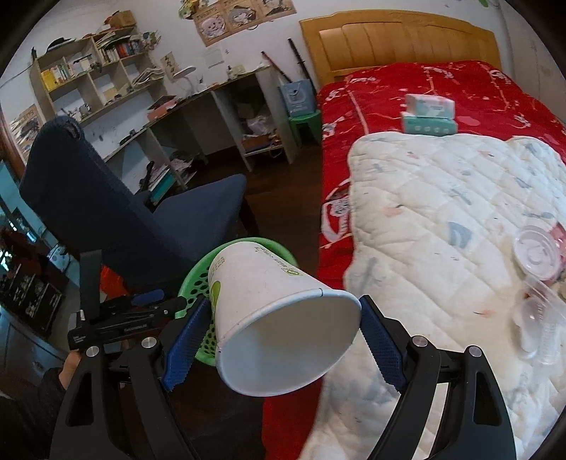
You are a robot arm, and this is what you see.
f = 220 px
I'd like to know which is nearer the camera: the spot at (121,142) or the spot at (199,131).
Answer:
spot at (121,142)
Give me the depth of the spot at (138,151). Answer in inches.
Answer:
61.9
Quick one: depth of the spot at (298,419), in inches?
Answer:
7.4
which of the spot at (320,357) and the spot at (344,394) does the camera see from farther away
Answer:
spot at (344,394)
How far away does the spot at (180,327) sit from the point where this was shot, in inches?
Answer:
3.2
